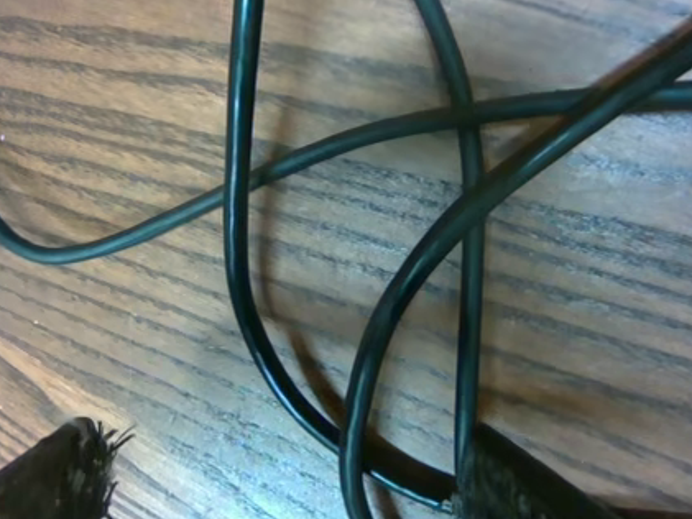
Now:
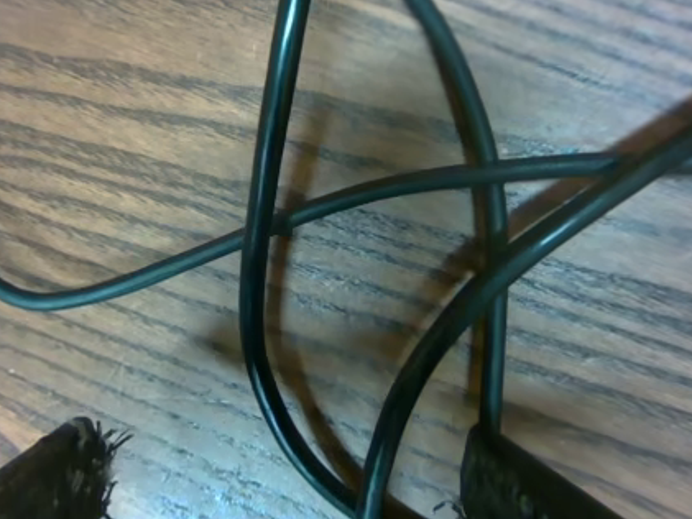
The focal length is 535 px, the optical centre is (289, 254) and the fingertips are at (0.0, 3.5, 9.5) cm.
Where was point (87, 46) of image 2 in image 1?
[88, 14]
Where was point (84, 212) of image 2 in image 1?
[91, 172]
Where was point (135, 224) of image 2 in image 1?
[136, 182]
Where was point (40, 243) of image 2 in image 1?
[54, 203]
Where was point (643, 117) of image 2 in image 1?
[627, 52]
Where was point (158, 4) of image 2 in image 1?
out of view
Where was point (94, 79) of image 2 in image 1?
[95, 45]
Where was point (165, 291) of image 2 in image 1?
[165, 245]
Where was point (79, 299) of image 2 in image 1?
[87, 253]
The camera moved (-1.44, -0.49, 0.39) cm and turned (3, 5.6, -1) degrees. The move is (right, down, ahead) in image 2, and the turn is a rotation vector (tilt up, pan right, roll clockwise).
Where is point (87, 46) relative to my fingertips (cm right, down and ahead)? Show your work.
In image 1: (88, 14)
Lens distortion: small
With the camera's turn undone = (88, 14) rotated by (-3, -5.6, 1) degrees = (35, 34)
Disparity in x = 35 - 87 = -52 px
Pixels from centre = 35 - 289 = -254 px
Depth = (focal length · move right - pixels from centre · move ahead) / disparity = (535 · (-1.44) - (-254) · 0.39) / (-52) = (-770.4 - (-99.06)) / (-52) = -671.34 / (-52) = 12.9 cm
Right of the camera = (x - centre x) · depth / focal length = (87 - 289) · 12.9 / 535 = -4.9 cm
Down from the camera = (y - centre y) · depth / focal length = (46 - 254) · 12.9 / 535 = -5.0 cm
Offset = (right, down, depth) - fingertips = (-4.9, -5.0, 12.9) - (0.0, 3.5, 9.5) = (-4.9, -8.5, 3.4) cm
Between the fingers? no
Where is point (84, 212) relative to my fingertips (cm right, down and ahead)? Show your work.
In image 1: (91, 172)
Lens distortion: small
With the camera's turn undone = (91, 172) rotated by (-3, -5.6, 1) degrees = (32, 194)
Disparity in x = 32 - 84 = -52 px
Pixels from centre = 32 - 289 = -257 px
Depth = (focal length · move right - pixels from centre · move ahead) / disparity = (535 · (-1.44) - (-257) · 0.39) / (-52) = (-770.4 - (-100.23)) / (-52) = -670.17 / (-52) = 12.9 cm
Right of the camera = (x - centre x) · depth / focal length = (84 - 289) · 12.9 / 535 = -4.9 cm
Down from the camera = (y - centre y) · depth / focal length = (212 - 254) · 12.9 / 535 = -1.0 cm
Offset = (right, down, depth) - fingertips = (-4.9, -1.0, 12.9) - (0.0, 3.5, 9.5) = (-4.9, -4.5, 3.4) cm
Between the fingers? no
